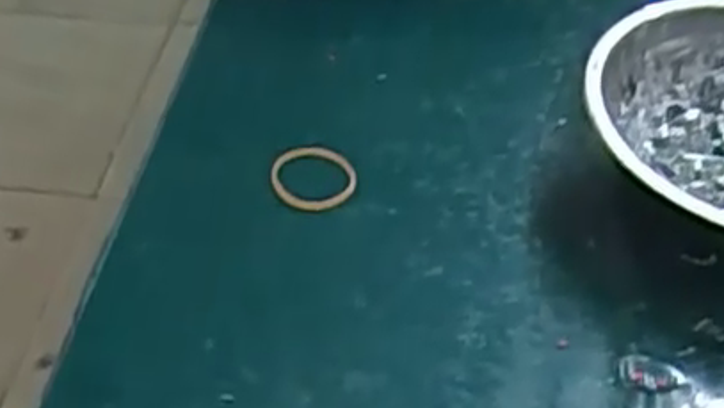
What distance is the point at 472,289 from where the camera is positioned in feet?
1.171

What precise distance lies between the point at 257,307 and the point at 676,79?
0.176 metres

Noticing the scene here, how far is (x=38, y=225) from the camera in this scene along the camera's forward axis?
1394mm

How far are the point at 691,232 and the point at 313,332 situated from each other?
0.134 m

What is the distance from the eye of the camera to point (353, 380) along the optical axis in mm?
331

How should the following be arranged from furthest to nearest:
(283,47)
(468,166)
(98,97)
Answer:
(98,97) → (283,47) → (468,166)

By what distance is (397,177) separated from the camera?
1.293 feet

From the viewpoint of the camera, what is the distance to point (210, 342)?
341 mm

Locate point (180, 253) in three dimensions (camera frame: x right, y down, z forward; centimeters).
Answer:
(-6.2, 1.7, 37.1)

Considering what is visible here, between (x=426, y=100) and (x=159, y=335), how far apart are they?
0.476 feet

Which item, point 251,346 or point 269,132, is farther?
point 269,132

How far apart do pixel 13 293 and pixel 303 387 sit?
3.519 ft

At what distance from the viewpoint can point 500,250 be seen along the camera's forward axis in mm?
369

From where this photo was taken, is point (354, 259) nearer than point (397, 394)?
No

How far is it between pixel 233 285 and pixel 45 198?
1124 mm

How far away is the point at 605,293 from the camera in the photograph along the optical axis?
352 millimetres

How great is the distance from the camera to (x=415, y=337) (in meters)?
0.342

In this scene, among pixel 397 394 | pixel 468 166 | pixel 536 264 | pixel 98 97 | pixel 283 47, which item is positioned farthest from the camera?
pixel 98 97

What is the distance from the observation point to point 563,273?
35.7 cm

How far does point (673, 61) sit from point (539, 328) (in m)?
0.122

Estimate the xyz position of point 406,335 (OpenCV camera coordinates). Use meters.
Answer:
(0.014, 0.042, 0.342)

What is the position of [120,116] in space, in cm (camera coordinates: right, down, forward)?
(-32.1, -11.6, 144.4)

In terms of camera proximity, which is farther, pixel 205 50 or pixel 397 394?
pixel 205 50
